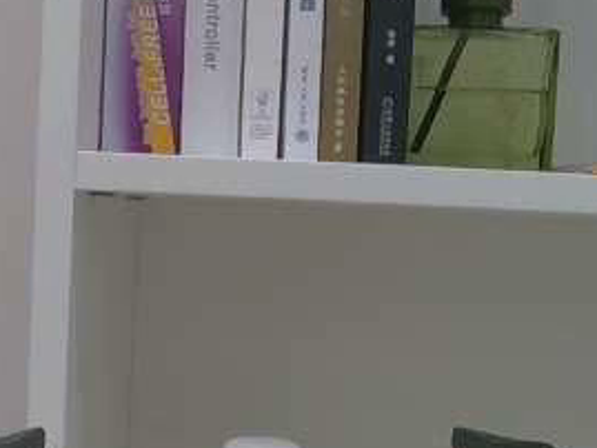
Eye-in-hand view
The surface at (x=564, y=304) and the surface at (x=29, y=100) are 16.4 inches apart.
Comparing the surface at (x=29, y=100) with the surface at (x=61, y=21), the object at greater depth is the surface at (x=29, y=100).
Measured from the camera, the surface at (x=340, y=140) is 17.9 inches away.
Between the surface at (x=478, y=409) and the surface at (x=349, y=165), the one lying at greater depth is the surface at (x=478, y=409).
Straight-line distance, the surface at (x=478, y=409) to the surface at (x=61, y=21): 16.5 inches.
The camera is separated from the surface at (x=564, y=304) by 25.8 inches.
